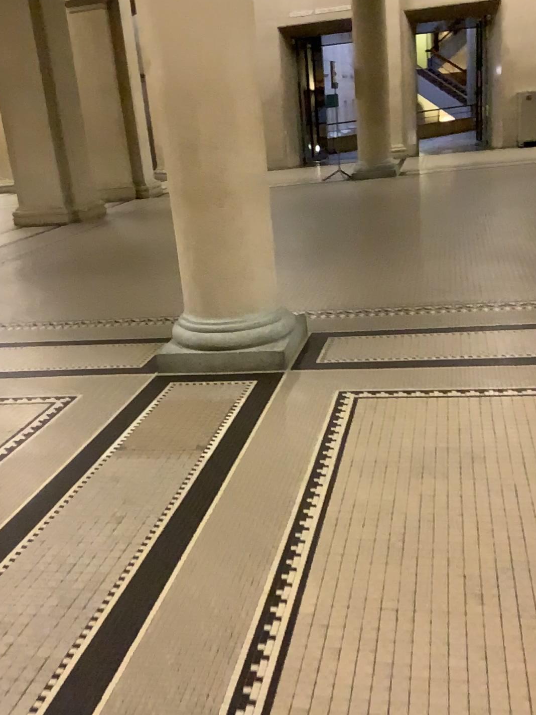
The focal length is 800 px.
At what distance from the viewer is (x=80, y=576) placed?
244 cm

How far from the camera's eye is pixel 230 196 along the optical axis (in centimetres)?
406

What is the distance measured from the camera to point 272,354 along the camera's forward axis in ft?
14.1

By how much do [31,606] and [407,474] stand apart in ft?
4.48

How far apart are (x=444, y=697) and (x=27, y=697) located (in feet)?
3.30

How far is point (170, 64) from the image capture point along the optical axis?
3.99m

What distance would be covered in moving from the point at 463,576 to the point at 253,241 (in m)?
2.39

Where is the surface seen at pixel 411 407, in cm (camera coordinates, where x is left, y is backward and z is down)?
(-63, -350, 22)

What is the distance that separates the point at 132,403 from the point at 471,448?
1.64 meters

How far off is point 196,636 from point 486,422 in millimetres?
1668

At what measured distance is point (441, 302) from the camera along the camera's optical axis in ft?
16.4

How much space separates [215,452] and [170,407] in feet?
1.93

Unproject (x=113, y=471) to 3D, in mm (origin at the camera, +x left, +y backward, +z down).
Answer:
(614, -3162, 453)

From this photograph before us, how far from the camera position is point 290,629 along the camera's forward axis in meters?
2.10

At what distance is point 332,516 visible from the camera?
8.70 ft

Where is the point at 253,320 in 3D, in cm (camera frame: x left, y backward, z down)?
(8, -437, -20)

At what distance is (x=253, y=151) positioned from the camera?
4.07 metres

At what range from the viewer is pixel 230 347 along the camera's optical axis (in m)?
4.32
